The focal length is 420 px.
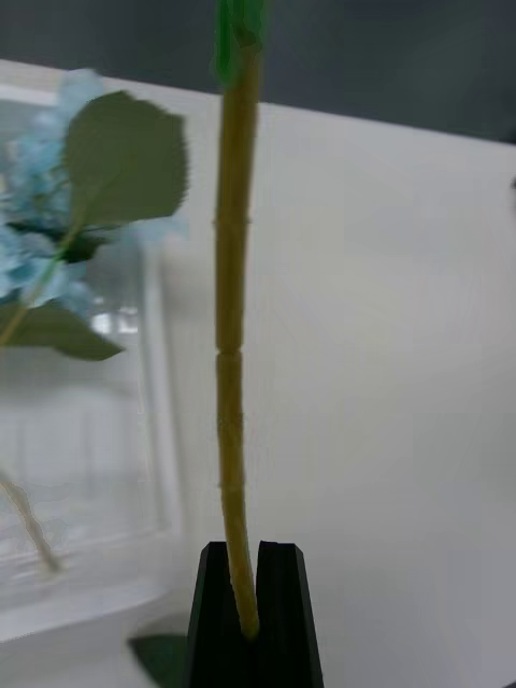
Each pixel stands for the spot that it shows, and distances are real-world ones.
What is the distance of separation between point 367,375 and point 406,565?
206mm

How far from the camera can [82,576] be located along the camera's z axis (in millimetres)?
339

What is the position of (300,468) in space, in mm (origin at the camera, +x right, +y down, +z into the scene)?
(46, 127, 432)

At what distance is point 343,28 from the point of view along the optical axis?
2.00m

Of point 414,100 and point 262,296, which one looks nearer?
point 262,296

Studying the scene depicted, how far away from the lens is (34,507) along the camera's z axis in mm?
335

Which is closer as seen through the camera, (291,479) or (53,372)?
(53,372)

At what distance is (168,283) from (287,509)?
0.851 ft

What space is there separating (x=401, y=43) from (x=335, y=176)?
7.007 feet

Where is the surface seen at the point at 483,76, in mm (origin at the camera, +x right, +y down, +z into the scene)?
(1265, -1491, 2318)

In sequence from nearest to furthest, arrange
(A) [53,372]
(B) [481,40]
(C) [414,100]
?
(A) [53,372] → (C) [414,100] → (B) [481,40]

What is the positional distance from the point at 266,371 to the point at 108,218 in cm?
22.0

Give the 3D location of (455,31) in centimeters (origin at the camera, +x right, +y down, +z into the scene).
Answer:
(112.6, -176.7, 235.3)

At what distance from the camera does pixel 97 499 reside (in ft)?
1.17

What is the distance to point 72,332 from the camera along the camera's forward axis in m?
0.32

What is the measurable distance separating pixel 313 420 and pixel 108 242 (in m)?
0.28

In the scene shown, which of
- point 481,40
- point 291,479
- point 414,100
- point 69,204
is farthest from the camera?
point 481,40

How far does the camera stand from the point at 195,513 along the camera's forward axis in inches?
15.09

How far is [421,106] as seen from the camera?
6.684ft

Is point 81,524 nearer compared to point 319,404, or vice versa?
point 81,524

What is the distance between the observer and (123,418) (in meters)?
0.38

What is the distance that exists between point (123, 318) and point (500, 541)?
0.50m

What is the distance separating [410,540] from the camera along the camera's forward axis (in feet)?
1.48
